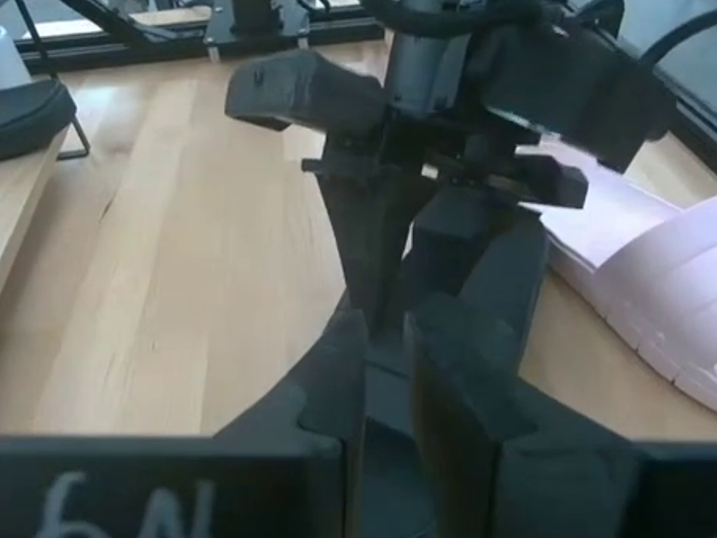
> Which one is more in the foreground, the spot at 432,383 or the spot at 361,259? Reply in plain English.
The spot at 432,383 is closer to the camera.
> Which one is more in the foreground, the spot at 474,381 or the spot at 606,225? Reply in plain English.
The spot at 474,381 is closer to the camera.
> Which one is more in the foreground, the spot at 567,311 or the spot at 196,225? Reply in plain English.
The spot at 567,311 is closer to the camera.
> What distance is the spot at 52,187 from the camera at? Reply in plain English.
Looks like 43.8 centimeters.
